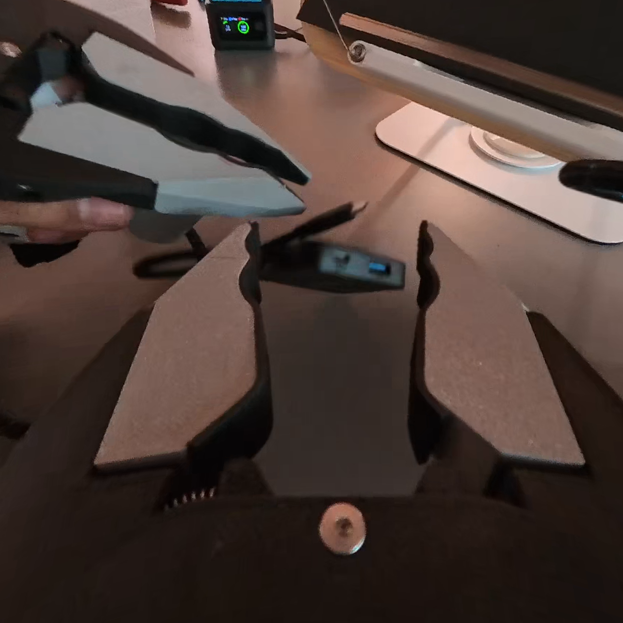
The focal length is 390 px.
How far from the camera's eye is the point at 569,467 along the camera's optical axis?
62 mm

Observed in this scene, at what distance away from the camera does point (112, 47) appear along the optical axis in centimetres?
14.7

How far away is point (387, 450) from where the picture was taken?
0.189 meters

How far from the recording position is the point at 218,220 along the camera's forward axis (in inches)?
10.88

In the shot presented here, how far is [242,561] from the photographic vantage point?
0.052 m

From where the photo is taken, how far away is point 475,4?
0.194m

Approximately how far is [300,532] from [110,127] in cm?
14.0

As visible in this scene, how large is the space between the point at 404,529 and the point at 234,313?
5.7 centimetres

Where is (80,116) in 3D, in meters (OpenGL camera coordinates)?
(-0.078, 0.068, -0.131)

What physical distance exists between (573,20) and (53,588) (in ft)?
0.898

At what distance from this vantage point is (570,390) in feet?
0.237

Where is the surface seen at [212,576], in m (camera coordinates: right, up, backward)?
(-0.011, -0.030, -0.051)

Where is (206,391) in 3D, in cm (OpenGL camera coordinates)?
(-1.9, -1.4, -7.6)

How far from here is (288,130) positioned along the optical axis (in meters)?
0.346

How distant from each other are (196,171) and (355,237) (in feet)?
0.475

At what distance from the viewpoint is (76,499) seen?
63mm
